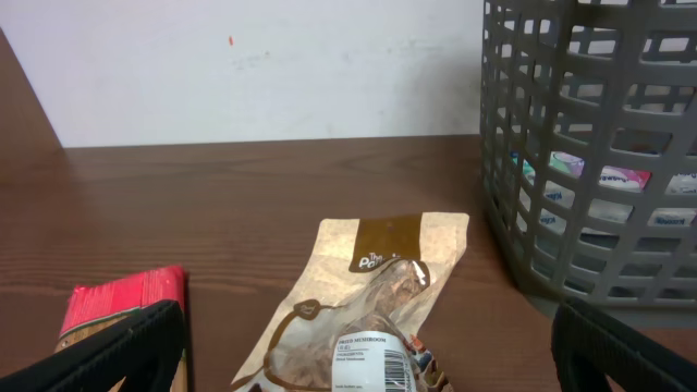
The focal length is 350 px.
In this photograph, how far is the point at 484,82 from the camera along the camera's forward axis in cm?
35.7

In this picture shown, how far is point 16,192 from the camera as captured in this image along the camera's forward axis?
0.517 meters

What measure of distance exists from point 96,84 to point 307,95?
358 mm

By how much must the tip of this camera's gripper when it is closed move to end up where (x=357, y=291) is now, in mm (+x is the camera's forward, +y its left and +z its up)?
(215, -7, -49)

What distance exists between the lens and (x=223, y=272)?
0.352 meters

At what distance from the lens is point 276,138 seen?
633 mm

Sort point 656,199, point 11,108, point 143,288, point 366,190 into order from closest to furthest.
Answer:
point 656,199, point 143,288, point 366,190, point 11,108

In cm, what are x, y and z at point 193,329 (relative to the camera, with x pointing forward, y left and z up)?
(29.6, 13.3, -11.2)

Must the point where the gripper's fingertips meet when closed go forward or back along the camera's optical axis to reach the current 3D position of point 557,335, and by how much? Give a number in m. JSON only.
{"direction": "back", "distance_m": 0.018}

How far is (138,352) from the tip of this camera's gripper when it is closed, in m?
0.050

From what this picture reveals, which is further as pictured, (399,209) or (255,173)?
(255,173)

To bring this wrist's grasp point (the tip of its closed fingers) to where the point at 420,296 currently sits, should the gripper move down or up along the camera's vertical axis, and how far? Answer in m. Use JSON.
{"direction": "down", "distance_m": 0.044}

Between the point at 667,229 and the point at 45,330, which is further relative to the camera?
the point at 45,330

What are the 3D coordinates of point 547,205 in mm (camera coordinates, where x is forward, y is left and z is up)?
(233, -130, -6)

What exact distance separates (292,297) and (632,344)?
27.8 cm

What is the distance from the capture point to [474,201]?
437mm

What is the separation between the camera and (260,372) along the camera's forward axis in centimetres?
24.1

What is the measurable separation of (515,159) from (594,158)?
0.091m

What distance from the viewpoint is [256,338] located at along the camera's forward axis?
0.939ft

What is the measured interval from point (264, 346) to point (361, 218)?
18.9 centimetres

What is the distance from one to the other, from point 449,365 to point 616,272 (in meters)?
0.129

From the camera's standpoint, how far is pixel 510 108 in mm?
277

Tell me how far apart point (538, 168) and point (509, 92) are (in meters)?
0.079

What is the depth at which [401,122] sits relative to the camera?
0.609 meters

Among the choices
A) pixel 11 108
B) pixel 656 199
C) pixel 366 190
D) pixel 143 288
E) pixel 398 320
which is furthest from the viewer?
pixel 11 108

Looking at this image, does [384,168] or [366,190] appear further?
[384,168]

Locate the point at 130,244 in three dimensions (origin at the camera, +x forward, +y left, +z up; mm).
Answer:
(398, 251, -54)
